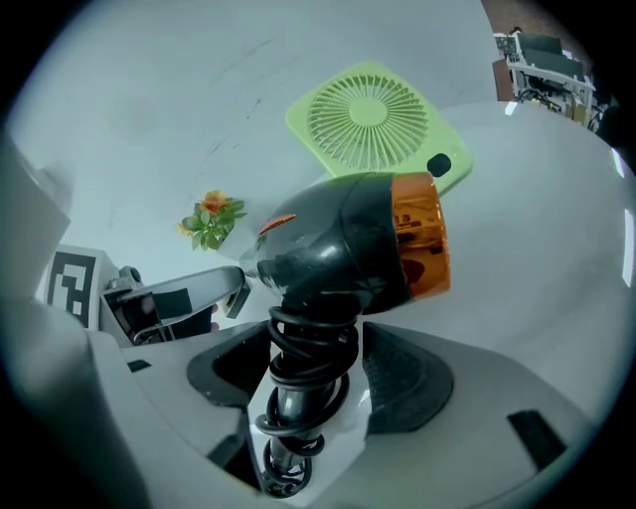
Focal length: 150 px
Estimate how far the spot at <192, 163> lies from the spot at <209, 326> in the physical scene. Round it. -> 10 inches.
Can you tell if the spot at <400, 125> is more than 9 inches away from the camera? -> No.
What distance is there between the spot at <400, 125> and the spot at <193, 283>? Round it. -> 9 inches.
